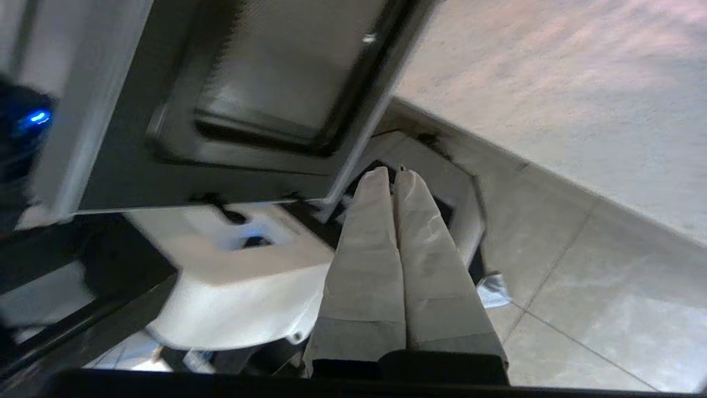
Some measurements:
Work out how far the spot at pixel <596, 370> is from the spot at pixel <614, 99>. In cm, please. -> 109.7
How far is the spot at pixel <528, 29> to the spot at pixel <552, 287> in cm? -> 101.0
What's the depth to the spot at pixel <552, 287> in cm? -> 111.9
